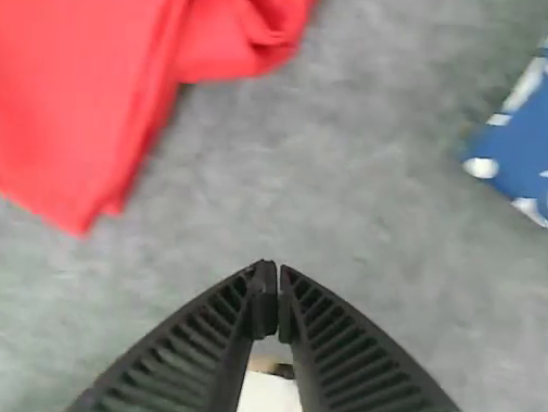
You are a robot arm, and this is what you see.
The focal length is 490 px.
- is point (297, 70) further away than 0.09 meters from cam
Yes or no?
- Yes
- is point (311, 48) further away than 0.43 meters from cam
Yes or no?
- No
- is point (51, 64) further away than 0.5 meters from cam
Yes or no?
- No
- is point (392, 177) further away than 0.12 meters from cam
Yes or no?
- Yes
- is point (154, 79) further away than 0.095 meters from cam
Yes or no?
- Yes
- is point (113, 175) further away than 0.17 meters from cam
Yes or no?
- Yes
